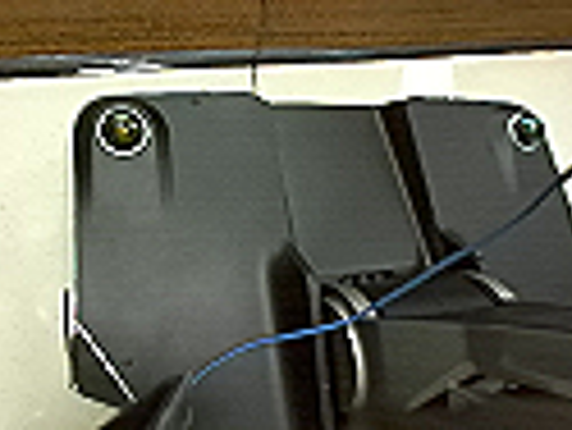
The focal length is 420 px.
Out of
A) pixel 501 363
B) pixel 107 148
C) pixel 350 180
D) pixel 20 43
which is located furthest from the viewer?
pixel 20 43

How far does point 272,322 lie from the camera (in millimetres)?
426

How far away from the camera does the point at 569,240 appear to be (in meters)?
0.620

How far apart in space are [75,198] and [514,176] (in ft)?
1.874

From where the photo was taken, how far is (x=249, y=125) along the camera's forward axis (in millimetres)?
486

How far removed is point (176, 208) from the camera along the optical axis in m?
0.438

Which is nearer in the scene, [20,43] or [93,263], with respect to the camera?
[93,263]

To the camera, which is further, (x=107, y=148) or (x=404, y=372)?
(x=107, y=148)

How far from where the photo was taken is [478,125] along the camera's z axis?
0.611 meters

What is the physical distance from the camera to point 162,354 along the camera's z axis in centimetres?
39.2

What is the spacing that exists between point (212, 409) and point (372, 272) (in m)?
0.246

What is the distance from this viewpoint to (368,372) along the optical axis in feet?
1.200

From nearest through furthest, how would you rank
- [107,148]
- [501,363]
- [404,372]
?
[501,363] < [404,372] < [107,148]

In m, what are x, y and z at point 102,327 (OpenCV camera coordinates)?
(-0.176, 0.108, 0.384)

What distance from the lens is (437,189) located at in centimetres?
55.8

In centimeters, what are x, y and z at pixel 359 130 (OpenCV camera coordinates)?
(10.1, -11.8, 59.0)

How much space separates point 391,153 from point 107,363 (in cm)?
44.2

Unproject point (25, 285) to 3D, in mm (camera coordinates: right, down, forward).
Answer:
(-414, 113, 623)

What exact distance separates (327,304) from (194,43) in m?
0.590

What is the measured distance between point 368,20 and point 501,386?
0.804 metres

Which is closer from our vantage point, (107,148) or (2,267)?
(107,148)

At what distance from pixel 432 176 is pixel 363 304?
0.807 feet

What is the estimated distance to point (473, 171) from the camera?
58.9cm
